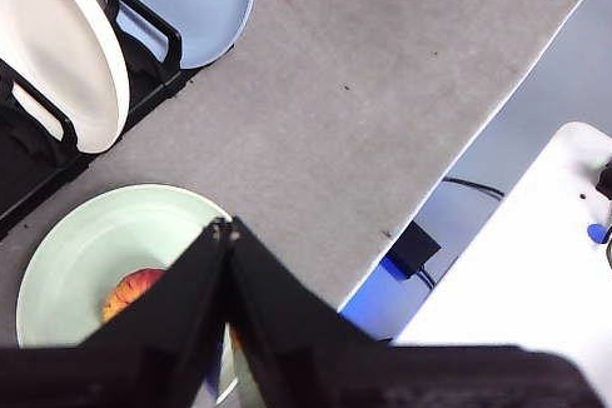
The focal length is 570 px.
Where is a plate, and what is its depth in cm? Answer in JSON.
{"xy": [98, 247], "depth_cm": 50.7}
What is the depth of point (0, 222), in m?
0.500
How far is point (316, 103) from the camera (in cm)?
58.8
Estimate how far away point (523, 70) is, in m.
0.612
